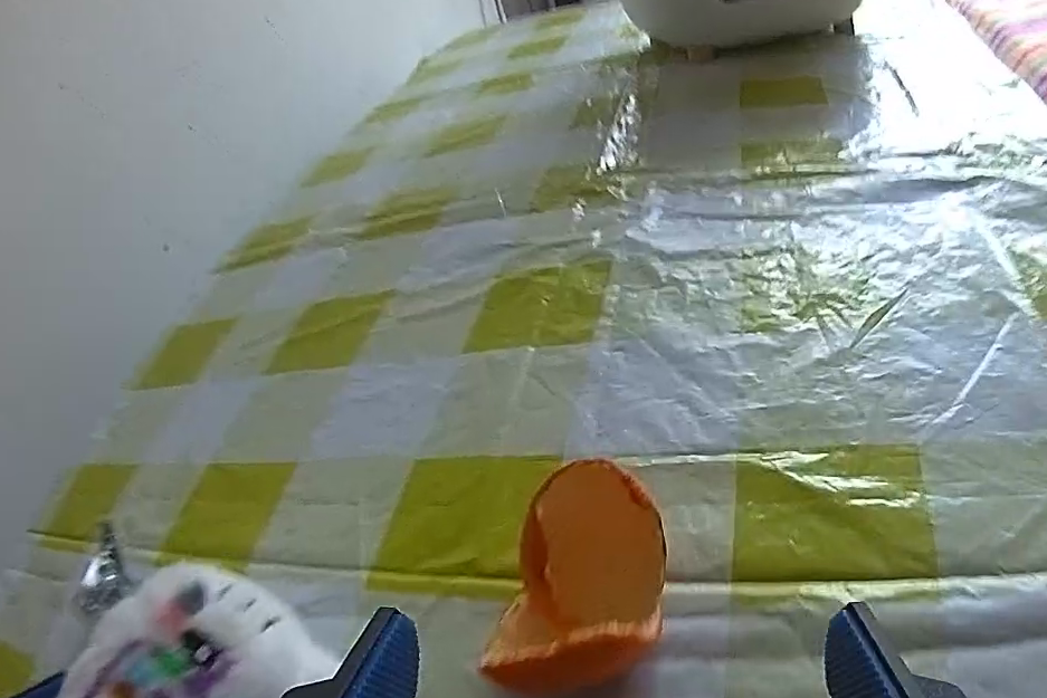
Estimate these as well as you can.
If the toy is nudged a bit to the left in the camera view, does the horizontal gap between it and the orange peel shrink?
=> no
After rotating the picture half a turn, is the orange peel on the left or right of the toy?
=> left
